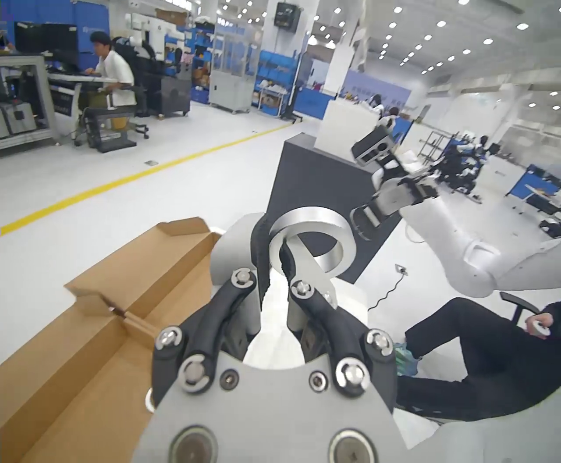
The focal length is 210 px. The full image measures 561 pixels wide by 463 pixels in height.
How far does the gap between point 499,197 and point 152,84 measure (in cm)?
826.4

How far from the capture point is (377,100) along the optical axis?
430.2 centimetres

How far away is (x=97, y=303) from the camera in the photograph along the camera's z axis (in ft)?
1.343

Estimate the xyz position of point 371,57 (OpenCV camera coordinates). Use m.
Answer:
(3.027, -5.415, 6.096)

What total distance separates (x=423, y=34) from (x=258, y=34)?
4.556 meters

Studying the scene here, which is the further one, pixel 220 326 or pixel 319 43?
pixel 319 43

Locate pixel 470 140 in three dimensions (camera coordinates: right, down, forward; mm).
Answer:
(4759, -2264, 4732)

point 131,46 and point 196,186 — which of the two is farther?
point 131,46

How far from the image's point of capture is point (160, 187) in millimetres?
2210

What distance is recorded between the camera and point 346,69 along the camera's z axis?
19.757 feet

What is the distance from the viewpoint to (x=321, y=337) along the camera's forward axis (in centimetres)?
7.6

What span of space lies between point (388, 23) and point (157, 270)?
27.995 ft

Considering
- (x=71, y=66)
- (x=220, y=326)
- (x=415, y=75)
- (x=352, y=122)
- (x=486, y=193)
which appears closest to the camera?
(x=220, y=326)

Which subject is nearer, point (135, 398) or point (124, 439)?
point (124, 439)

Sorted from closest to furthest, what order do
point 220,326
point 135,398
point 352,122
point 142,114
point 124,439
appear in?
1. point 220,326
2. point 124,439
3. point 135,398
4. point 352,122
5. point 142,114

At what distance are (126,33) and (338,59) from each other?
18.248 feet

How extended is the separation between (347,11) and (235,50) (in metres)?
3.692

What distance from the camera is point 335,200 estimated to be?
115.3cm

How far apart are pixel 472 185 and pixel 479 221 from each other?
1512 mm

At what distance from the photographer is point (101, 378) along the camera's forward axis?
36.2 cm

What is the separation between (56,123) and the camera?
2282mm

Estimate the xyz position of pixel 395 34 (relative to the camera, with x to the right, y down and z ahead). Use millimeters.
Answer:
(3490, -5720, 5515)

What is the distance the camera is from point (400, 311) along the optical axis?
64.80 inches
